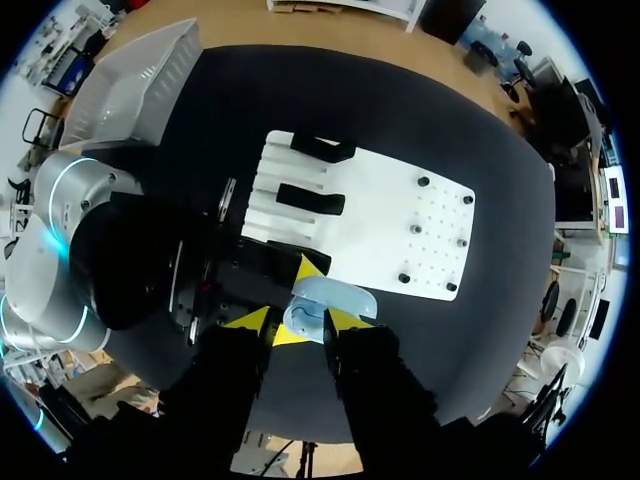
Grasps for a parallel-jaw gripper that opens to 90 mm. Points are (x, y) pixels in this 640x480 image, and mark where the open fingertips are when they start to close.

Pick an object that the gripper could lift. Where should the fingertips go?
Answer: [[305, 221], [313, 183]]

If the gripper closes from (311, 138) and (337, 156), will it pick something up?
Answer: No

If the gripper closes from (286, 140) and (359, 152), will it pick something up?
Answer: Yes

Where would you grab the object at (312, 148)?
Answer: [[317, 168], [325, 135]]

